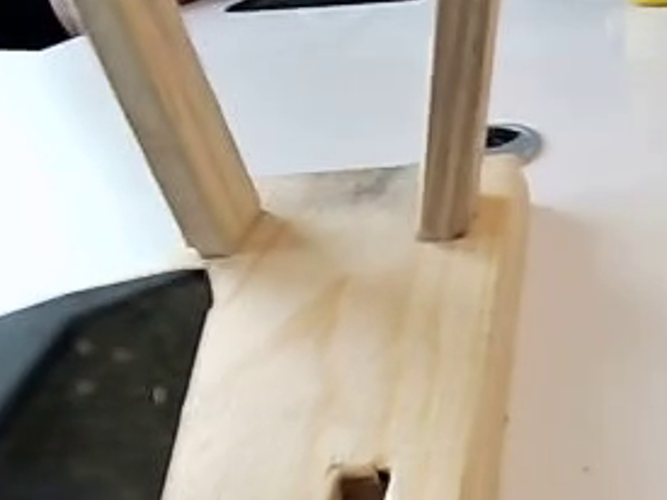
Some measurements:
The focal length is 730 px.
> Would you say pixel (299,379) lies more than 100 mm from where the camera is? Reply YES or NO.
YES
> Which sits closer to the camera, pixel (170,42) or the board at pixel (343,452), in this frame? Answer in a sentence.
Between pixel (170,42) and the board at pixel (343,452), the lens is nearest to the board at pixel (343,452).
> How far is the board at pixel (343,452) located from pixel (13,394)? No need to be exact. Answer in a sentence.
The segment joining the board at pixel (343,452) and pixel (13,394) has a length of 109 mm.
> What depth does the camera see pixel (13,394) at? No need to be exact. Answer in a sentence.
In camera coordinates, pixel (13,394) has a depth of 65 mm.
